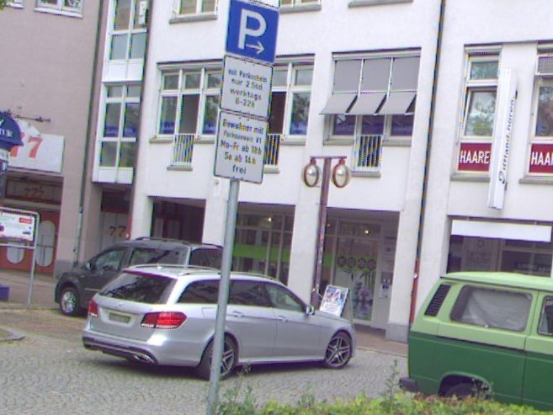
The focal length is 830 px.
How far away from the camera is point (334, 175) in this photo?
1873 centimetres

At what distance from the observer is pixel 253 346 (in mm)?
12418

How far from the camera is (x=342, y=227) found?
24686 millimetres

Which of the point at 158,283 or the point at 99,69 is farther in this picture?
the point at 99,69

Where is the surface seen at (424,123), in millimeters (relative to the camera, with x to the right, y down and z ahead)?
(3591, -1963, 20015)

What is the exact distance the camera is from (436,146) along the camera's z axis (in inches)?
774

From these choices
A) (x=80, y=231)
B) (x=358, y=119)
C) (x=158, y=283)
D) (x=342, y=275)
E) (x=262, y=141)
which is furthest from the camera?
(x=80, y=231)

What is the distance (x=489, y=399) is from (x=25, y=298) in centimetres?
1635

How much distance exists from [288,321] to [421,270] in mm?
7289

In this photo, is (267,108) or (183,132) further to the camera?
(183,132)

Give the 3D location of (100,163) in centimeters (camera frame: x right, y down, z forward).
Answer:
(-569, -132, 2944)

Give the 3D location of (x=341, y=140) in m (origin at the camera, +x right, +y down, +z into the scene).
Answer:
(1.73, -1.64, 21.81)

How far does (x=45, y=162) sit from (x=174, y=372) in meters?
18.6

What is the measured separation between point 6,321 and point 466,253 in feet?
36.9

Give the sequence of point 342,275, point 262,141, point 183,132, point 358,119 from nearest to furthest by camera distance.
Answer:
point 262,141 → point 358,119 → point 342,275 → point 183,132

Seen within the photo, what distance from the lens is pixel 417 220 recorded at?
19781 mm

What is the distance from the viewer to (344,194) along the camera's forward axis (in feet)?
69.9

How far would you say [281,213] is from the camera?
26030mm

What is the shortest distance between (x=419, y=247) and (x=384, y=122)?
3282 millimetres

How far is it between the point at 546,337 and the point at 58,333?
31.7 ft

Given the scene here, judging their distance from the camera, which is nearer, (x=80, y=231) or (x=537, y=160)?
(x=537, y=160)

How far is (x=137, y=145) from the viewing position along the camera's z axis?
30.8 m

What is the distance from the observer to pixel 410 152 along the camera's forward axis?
66.2ft
